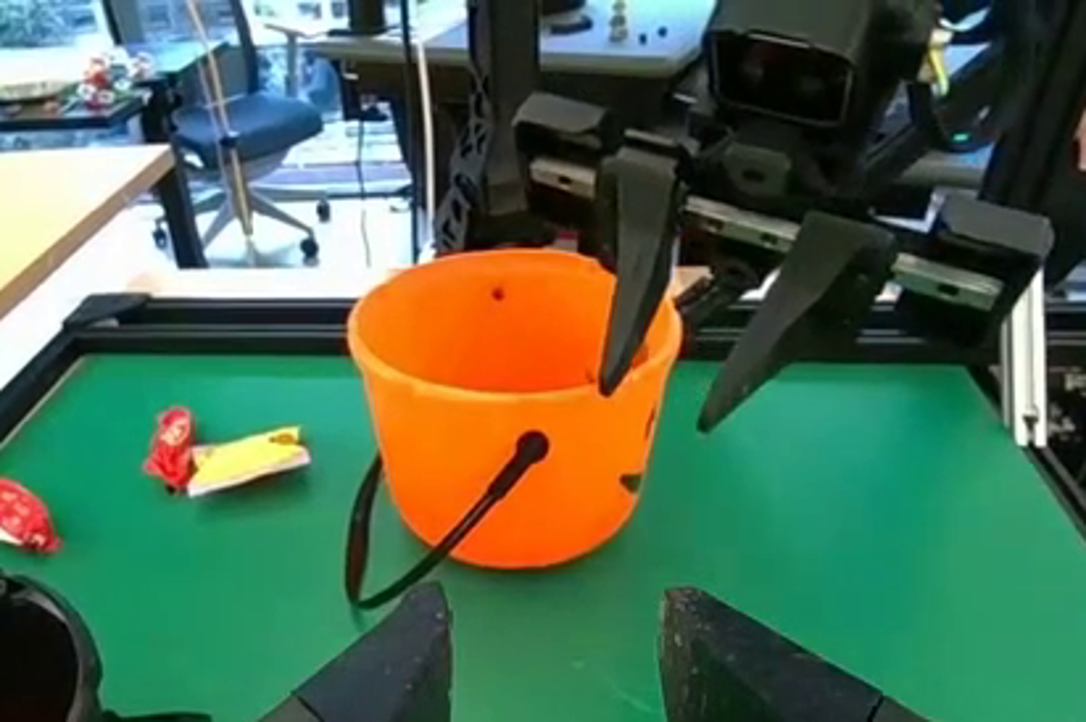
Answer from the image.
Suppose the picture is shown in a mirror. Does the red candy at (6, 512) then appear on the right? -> yes
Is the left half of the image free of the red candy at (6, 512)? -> no
